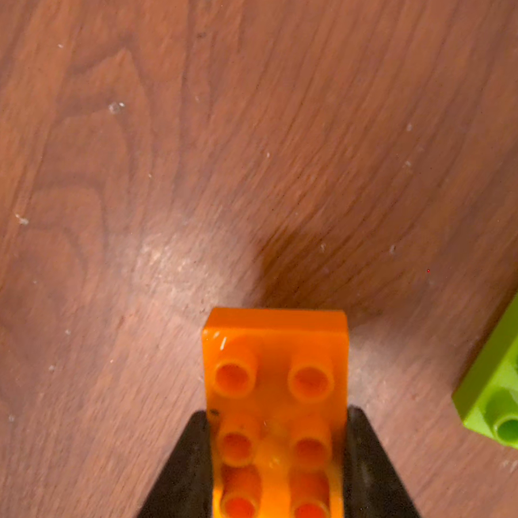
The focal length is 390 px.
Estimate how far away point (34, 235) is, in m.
0.11
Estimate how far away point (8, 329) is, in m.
0.12
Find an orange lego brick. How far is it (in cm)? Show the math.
Position in the image: (275, 353)
Edges: (212, 436), (343, 436)
Span in pixels = 343 - 212 = 131 px
True span: about 2.8 cm
Distance = focal length * true span / span in pixels = 390 * 2.8 / 131 = 8.3 cm
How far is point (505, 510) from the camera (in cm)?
12.5
